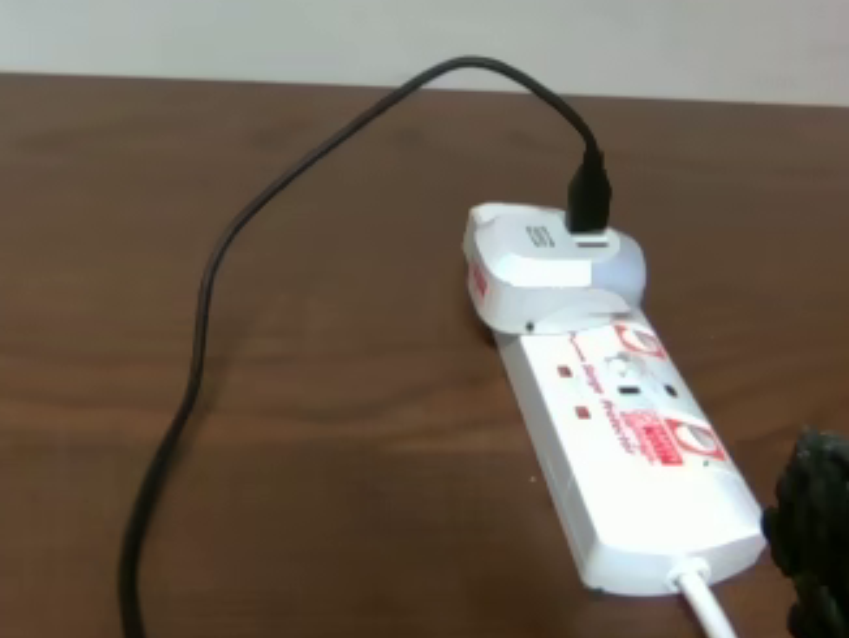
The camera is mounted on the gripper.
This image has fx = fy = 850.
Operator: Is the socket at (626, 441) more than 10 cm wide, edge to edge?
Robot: No
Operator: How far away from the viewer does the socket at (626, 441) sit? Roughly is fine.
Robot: Around 29 cm.
